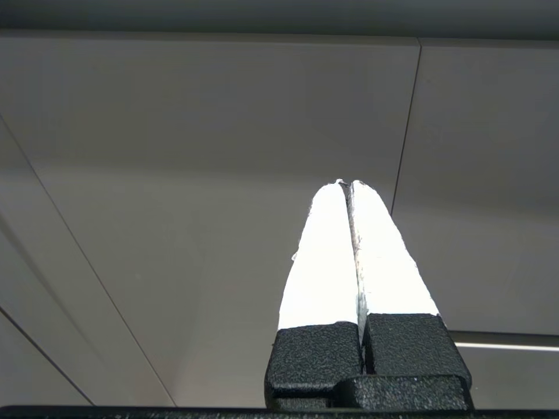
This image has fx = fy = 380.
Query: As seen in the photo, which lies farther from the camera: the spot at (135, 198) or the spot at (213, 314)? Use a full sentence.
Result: Of the spot at (135, 198) and the spot at (213, 314), the one farther from the camera is the spot at (213, 314).
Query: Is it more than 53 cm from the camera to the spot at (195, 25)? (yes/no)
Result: No
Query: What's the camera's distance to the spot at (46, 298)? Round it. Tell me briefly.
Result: The depth of the spot at (46, 298) is 46 cm.
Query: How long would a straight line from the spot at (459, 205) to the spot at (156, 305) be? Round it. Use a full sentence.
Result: A straight line from the spot at (459, 205) to the spot at (156, 305) would be 36 cm long.
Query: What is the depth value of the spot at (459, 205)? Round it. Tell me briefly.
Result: The scene depth at the spot at (459, 205) is 31 cm.
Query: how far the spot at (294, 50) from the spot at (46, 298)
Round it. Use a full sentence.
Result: In the real scene, the spot at (294, 50) and the spot at (46, 298) are separated by 40 cm, point to point.
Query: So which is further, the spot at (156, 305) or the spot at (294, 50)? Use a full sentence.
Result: Between the spot at (156, 305) and the spot at (294, 50), the one lying at greater depth is the spot at (156, 305).
